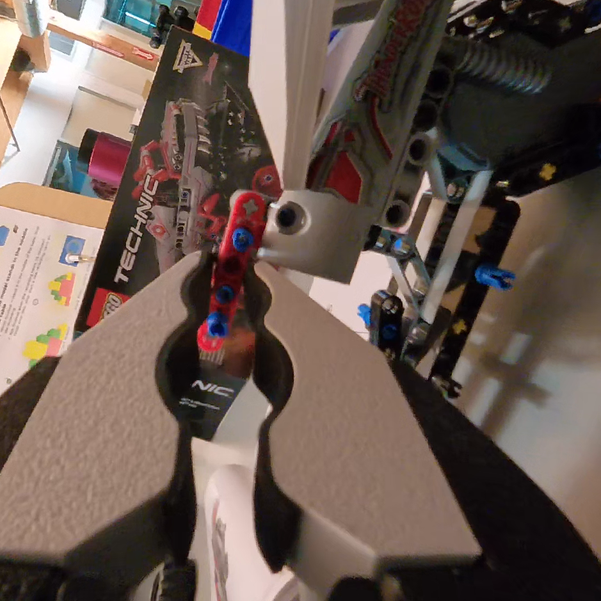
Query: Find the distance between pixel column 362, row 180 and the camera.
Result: 13.2 centimeters
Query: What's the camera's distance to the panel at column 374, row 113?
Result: 12.9 centimeters
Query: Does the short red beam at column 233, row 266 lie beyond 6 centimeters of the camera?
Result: Yes
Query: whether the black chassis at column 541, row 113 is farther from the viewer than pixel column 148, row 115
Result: No
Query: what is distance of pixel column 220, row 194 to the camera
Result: 41.4 centimeters
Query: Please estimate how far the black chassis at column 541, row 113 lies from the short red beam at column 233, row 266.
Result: 8.9 centimeters
